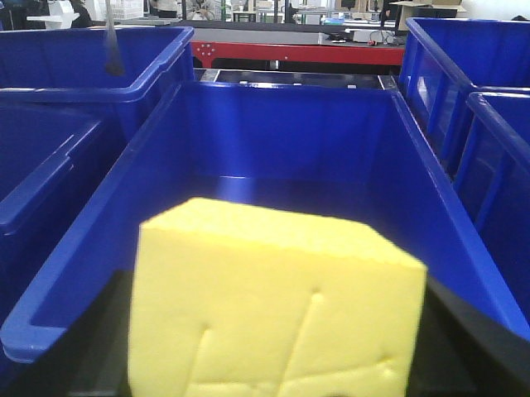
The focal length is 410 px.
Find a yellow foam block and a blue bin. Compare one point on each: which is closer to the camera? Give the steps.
Yellow foam block: at (273, 298), depth ≈ 7.6 cm
Blue bin: at (281, 132), depth ≈ 68.2 cm
Depths: 7.6 < 68.2
Answer: yellow foam block
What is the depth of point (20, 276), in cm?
38.9
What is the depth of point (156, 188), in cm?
52.8
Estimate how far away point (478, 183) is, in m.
0.574
